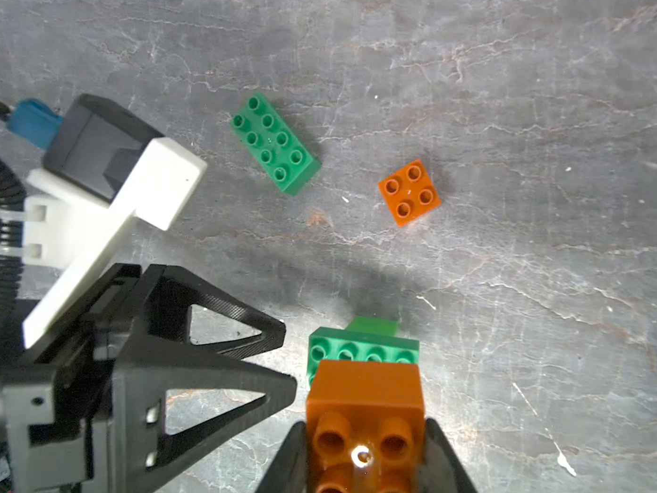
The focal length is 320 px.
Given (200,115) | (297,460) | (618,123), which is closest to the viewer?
(297,460)

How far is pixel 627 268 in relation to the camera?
0.180 metres

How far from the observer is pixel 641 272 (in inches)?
7.00

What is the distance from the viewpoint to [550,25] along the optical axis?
19.3 cm

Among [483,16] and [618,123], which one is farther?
[483,16]

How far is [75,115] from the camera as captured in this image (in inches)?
4.95

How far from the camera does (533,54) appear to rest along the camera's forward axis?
19.6 centimetres

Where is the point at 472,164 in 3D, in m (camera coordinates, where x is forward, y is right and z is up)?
(0.209, 0.100, 0.052)

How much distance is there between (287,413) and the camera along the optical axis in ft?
0.829

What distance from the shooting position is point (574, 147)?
18.9cm

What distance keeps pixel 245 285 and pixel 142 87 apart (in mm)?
180

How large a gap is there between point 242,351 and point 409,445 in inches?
6.13

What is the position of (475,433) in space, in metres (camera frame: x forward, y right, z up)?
(0.210, 0.104, -0.123)

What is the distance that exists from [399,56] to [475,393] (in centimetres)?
22.8

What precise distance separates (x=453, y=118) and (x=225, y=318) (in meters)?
0.225

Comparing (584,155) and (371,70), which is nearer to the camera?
(584,155)

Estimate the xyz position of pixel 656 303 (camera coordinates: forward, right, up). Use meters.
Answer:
(0.175, 0.207, -0.033)

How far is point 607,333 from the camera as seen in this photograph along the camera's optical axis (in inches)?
7.24

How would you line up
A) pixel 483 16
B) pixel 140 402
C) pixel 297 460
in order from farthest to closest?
pixel 483 16, pixel 140 402, pixel 297 460

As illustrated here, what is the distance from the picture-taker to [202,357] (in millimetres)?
146

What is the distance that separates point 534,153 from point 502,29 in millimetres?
80

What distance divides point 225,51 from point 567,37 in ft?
0.806
